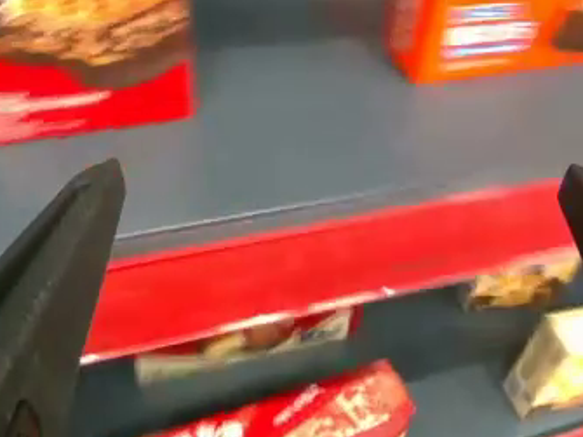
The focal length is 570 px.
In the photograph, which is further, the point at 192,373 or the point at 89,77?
the point at 192,373

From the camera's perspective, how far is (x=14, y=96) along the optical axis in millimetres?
244

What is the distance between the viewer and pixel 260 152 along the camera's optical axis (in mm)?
266

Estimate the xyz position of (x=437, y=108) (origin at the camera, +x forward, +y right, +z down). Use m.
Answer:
(0.296, 0.078, -0.058)

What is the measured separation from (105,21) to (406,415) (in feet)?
1.385

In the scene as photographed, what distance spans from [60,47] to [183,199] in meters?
0.081

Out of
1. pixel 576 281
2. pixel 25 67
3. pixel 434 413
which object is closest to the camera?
pixel 25 67

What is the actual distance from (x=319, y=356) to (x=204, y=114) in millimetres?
445

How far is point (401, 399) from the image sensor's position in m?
0.514

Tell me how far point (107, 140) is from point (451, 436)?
52.4 cm

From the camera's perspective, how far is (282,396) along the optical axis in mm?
515

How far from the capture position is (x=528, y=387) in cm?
62.3

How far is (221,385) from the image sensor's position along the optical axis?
0.634 m

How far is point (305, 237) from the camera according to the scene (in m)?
0.238

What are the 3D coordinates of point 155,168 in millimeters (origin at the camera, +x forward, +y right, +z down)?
(255, -61, -23)

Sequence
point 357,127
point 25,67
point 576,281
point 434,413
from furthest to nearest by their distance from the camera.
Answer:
point 576,281 > point 434,413 > point 357,127 > point 25,67

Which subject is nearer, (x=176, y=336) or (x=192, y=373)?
(x=176, y=336)

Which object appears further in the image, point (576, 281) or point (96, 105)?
point (576, 281)

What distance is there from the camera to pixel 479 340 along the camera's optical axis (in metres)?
0.696

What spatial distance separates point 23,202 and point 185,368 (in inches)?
17.19

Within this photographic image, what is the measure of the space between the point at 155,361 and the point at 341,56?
414mm

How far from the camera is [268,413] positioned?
0.503m

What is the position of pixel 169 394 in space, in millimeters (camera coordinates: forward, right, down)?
(624, -132, 192)
